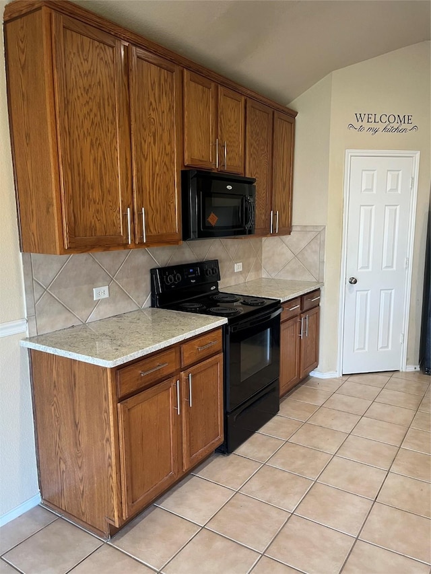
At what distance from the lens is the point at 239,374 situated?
8.88 feet

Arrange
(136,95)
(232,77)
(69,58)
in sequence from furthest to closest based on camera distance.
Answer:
(232,77)
(136,95)
(69,58)

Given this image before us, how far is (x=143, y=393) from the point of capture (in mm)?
2006

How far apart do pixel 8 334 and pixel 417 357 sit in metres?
3.60

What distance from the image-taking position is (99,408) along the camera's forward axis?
6.26ft

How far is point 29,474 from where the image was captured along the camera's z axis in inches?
87.4

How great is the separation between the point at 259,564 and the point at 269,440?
3.50ft

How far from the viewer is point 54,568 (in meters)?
1.86

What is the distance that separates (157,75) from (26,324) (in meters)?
1.49

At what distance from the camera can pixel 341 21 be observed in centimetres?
283

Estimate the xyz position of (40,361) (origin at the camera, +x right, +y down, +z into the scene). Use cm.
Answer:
(-85, 36, 210)

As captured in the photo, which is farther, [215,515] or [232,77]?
[232,77]

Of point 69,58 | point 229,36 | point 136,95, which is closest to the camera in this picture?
point 69,58

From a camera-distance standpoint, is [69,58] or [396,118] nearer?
[69,58]

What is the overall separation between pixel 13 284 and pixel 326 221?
268 centimetres

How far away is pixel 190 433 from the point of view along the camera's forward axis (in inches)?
93.2

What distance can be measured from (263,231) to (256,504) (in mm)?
2080

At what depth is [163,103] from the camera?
239 cm

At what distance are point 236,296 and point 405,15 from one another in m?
2.27

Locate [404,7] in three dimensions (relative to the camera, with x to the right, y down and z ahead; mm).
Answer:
(1236, -1828, 2814)

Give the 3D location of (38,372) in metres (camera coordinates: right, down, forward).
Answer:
(-0.87, 0.42, 2.12)

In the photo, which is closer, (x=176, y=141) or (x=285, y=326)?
(x=176, y=141)

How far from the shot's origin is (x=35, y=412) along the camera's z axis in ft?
7.16
